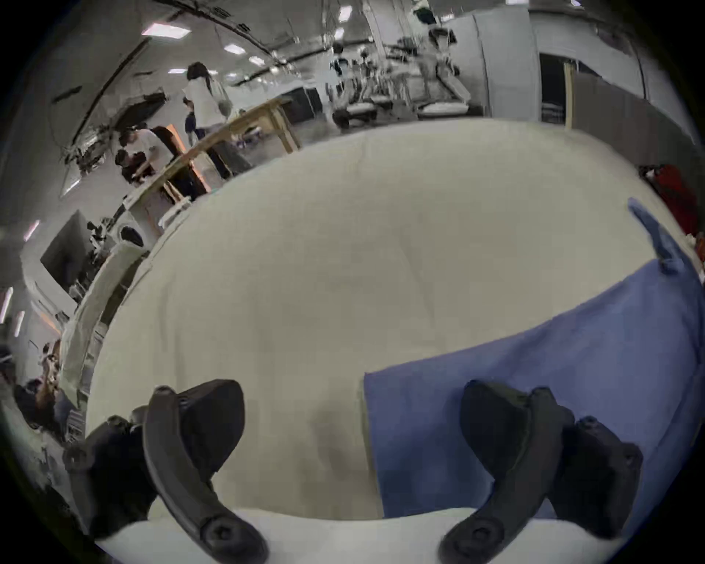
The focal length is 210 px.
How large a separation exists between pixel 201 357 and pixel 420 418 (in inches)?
8.31

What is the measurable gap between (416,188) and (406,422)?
0.869ft

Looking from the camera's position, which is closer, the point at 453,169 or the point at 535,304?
the point at 535,304

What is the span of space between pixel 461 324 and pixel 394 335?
4.8cm

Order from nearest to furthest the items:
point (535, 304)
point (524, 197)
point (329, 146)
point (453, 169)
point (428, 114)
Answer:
point (535, 304)
point (524, 197)
point (453, 169)
point (329, 146)
point (428, 114)

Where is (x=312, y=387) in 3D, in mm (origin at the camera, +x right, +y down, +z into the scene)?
(-28, 73, 132)

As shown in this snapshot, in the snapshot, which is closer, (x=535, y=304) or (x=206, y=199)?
(x=535, y=304)

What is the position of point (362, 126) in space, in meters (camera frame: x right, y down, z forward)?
(0.154, -2.399, 2.633)

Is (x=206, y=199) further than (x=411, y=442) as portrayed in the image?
Yes

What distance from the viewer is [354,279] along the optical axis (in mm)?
184

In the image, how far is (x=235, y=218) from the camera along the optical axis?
37.8 cm

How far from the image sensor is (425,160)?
0.314 meters

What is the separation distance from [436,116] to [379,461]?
7.963 feet

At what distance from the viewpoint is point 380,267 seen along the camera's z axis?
0.184 m

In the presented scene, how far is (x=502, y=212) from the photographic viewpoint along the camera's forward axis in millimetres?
188

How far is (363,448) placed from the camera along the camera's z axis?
0.099 metres

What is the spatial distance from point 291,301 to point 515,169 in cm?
38.5

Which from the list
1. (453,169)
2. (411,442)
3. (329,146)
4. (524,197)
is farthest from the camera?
(329,146)

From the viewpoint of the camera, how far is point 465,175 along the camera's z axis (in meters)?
0.255

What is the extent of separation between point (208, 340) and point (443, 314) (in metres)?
0.229

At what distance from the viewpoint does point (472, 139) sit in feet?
1.169

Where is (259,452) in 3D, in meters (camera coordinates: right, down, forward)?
(-0.066, 0.121, 0.106)

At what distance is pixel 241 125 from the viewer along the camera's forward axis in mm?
1035
